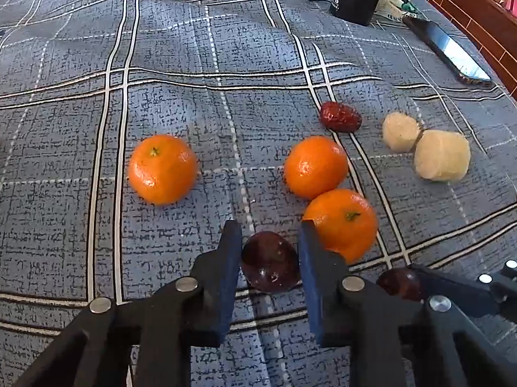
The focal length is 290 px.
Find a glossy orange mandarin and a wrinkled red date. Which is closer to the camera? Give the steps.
Glossy orange mandarin: pixel (341, 224), depth ≈ 12.2 cm
Wrinkled red date: pixel (340, 116), depth ≈ 18.7 cm
Depths: 12.2 < 18.7
Answer: glossy orange mandarin
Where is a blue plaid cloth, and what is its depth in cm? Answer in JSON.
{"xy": [178, 64], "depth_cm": 20.6}
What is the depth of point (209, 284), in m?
0.08
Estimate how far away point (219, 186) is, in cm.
15.3
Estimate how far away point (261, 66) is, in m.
0.22
